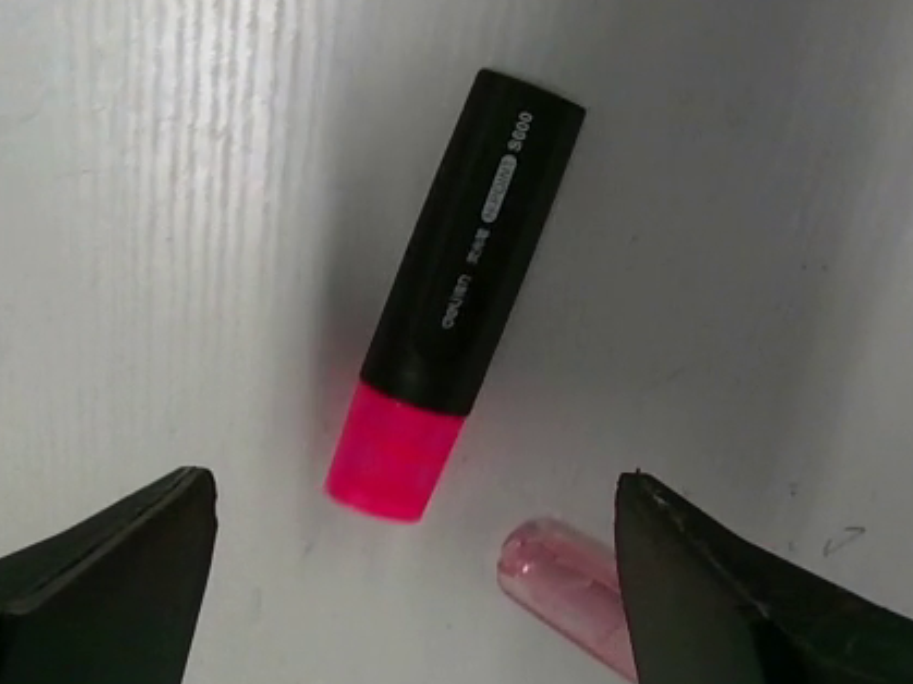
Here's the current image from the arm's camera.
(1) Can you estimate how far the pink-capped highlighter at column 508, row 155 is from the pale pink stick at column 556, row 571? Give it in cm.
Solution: 11 cm
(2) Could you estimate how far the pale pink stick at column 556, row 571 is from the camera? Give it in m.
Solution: 0.22 m
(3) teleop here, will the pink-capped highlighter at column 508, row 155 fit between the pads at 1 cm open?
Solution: no
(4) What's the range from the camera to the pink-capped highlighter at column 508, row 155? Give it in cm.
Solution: 17 cm
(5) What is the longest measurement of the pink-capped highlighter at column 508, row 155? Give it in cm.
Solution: 10 cm
